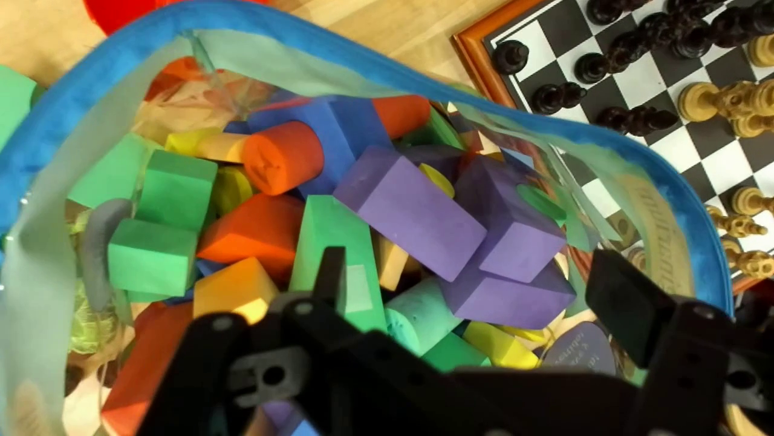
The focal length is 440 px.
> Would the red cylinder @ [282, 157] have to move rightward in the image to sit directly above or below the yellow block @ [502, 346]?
Yes
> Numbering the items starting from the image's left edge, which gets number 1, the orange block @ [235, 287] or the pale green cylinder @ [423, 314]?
The orange block
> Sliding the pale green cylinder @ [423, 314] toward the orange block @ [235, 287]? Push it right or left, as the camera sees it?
Left
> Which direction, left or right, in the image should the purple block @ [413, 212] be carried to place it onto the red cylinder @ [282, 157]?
Left
